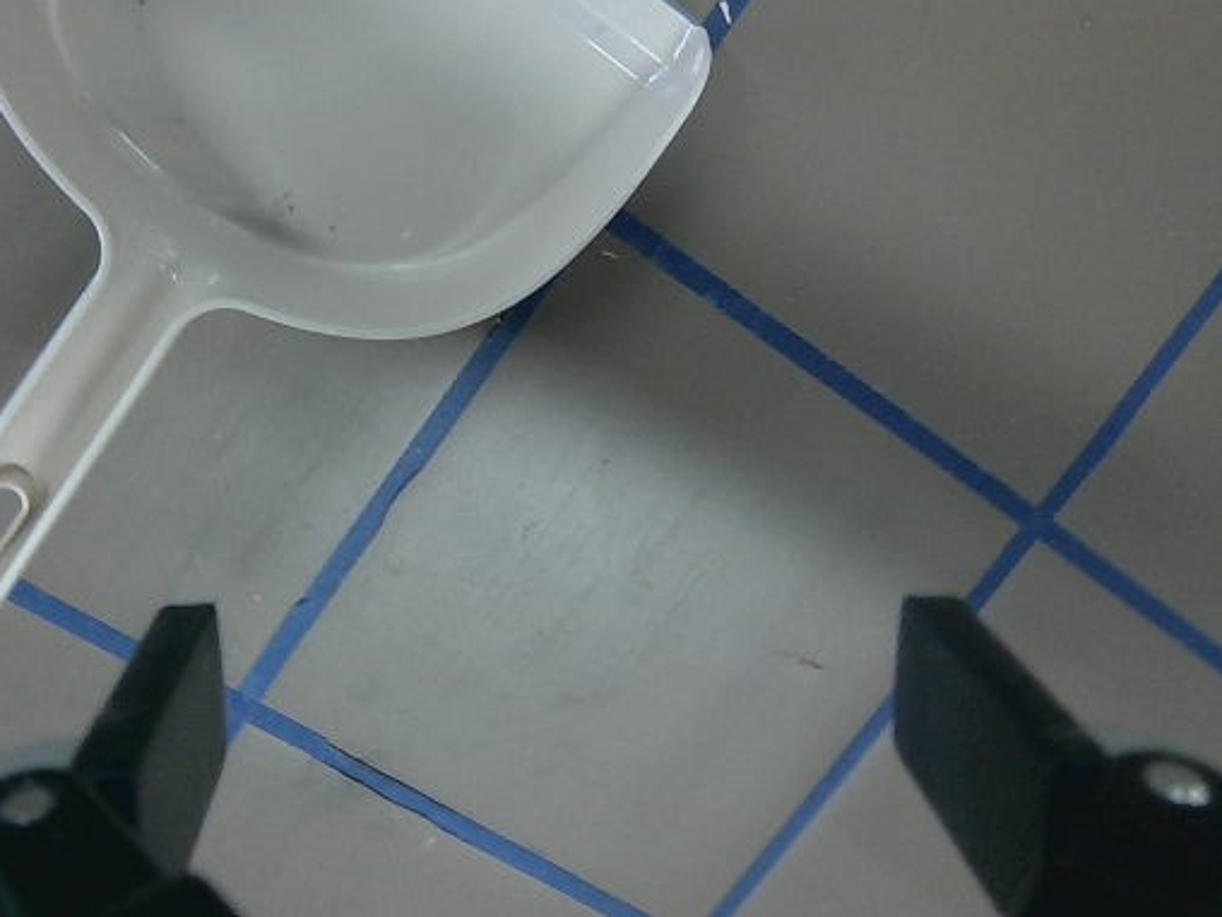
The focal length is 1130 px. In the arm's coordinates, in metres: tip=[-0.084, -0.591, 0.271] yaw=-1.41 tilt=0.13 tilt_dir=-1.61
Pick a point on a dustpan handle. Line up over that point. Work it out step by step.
Dustpan handle: pixel (75, 395)
Going straight down, the gripper lands at: (435, 290)
Gap right in the picture ~ -0.115 m
Gap up in the picture ~ -0.019 m
Picture right, in the arm's axes = (cos(yaw), sin(yaw)) = (cos(-1.41), sin(-1.41)) = (0.160, -0.987)
Picture up, in the arm's axes = (-sin(yaw), cos(yaw)) = (0.987, 0.160)
Move = gap right * picture right + gap up * picture up = -0.115 * (0.160, -0.987) + (-0.019) * (0.987, 0.160) = (-0.037, 0.110) m
Goal = tip + move = (-0.084, -0.591) + (-0.037, 0.110) = (-0.121, -0.481) m
Distance to move = sqrt((-0.037)**2 + 0.110**2) = 0.116 m
Lined up before moving (within 0.02 m)? 0.116 >= 0.02, so no
